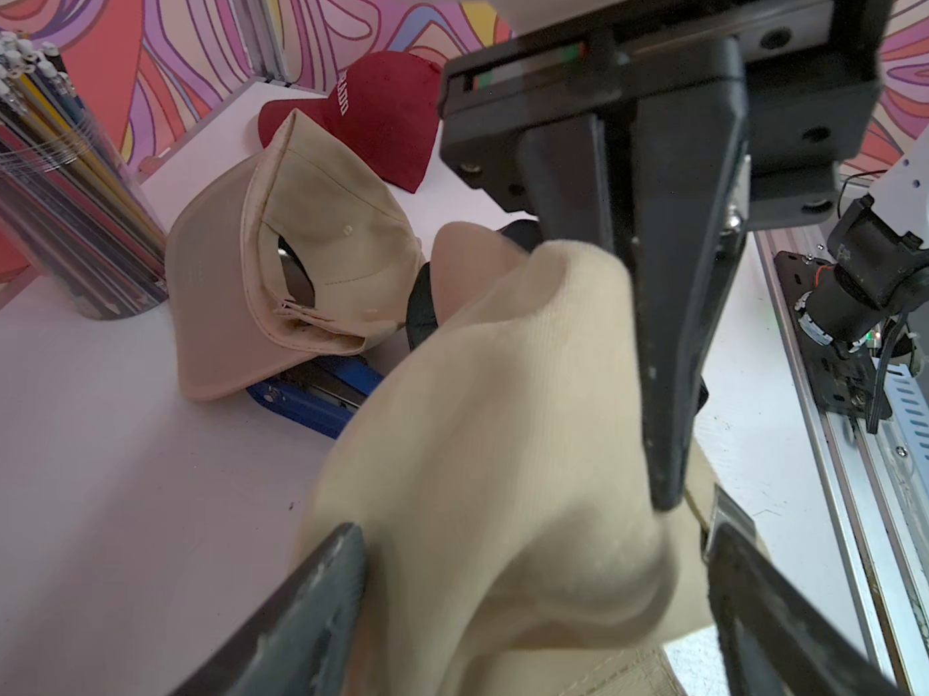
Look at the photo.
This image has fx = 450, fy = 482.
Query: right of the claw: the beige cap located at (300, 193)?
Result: nope
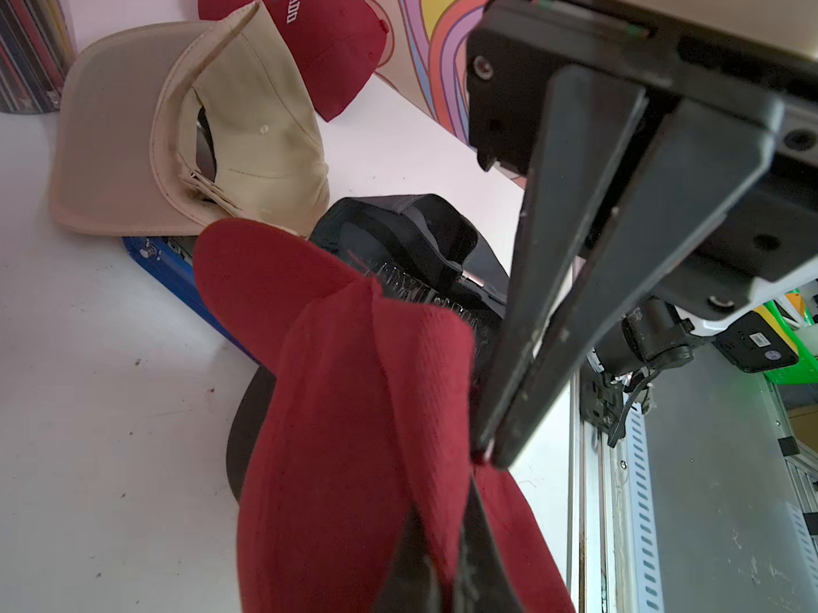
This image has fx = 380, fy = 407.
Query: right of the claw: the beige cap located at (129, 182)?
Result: nope
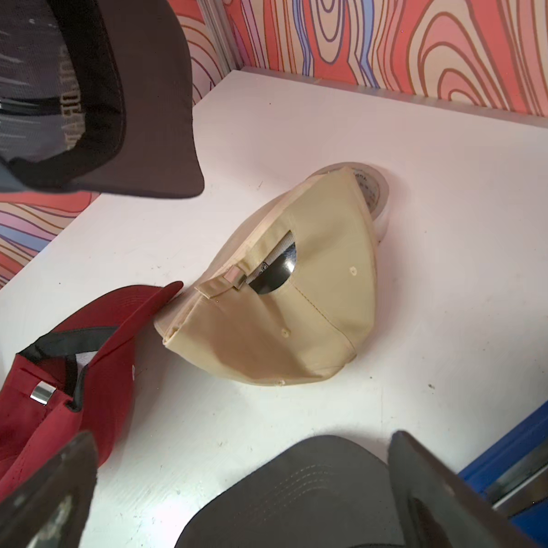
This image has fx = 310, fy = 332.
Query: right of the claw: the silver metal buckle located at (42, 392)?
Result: nope
